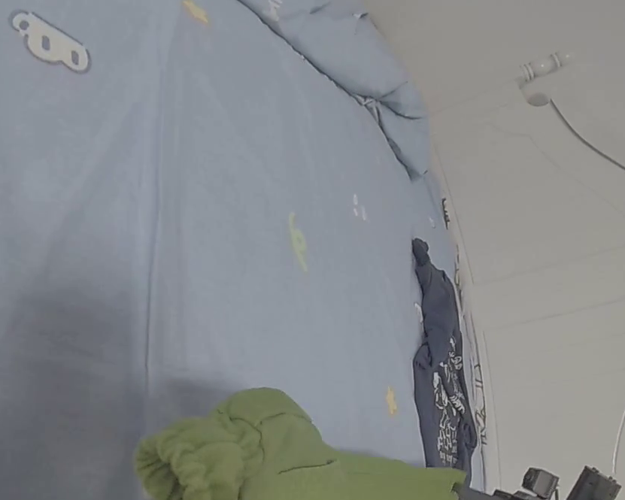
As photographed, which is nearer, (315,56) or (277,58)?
(277,58)

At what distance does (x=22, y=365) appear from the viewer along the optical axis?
115mm

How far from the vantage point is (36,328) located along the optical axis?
0.409ft

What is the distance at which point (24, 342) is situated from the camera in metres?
0.118

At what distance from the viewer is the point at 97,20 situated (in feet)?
0.705

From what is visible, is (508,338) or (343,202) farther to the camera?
(508,338)

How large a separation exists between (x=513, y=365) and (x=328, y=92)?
0.809 metres

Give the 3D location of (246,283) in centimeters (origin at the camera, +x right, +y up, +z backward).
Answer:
(-4.3, -2.2, -25.8)

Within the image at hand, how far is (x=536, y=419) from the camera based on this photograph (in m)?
0.889

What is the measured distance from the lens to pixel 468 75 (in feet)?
4.417

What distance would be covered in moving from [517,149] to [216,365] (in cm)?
122.6

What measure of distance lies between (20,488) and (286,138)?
36.7cm

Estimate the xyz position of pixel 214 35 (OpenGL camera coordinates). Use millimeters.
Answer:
(-81, 205, -345)

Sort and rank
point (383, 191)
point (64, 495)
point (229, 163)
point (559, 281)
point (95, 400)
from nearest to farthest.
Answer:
point (64, 495), point (95, 400), point (229, 163), point (383, 191), point (559, 281)

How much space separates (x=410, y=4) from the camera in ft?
5.019

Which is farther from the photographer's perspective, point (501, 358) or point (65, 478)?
point (501, 358)

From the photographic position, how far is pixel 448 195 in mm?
1244

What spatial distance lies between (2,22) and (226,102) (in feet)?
0.608

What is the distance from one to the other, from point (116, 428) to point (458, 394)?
71.2 centimetres

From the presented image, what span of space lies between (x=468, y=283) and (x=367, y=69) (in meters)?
0.674

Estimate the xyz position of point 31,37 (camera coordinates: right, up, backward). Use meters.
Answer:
(-0.141, 0.124, -0.166)

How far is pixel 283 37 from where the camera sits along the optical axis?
509mm

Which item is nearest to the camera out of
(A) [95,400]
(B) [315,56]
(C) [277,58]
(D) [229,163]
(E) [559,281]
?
(A) [95,400]
